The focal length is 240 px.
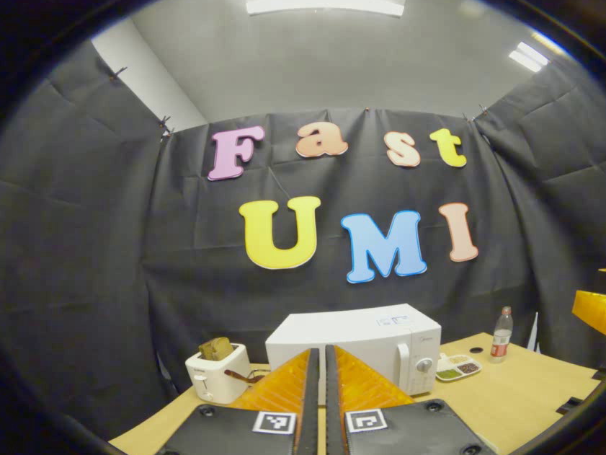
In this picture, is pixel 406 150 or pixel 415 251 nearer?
pixel 415 251

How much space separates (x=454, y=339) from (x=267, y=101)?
9.755 ft

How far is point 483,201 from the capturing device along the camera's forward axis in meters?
0.956

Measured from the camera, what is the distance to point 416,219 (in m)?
0.947

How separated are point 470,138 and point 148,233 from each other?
189.7 centimetres

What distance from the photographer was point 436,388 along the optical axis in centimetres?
43.4

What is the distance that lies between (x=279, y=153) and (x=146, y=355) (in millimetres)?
1241

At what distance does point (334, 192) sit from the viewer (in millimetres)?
1005

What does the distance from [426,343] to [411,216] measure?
2.194 feet

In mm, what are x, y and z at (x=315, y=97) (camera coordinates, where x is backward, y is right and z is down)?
(-2264, 113, -1701)

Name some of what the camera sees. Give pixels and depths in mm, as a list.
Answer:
- microwave oven (375, 337): 461 mm

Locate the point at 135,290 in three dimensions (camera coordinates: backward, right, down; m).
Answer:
(-0.761, -0.722, 0.283)

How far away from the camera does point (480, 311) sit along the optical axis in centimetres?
78.5

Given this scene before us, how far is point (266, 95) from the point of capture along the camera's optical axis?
2236 millimetres

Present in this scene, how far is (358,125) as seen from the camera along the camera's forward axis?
1101 millimetres

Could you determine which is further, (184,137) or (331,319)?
(184,137)

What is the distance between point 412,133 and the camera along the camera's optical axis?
3.628 feet
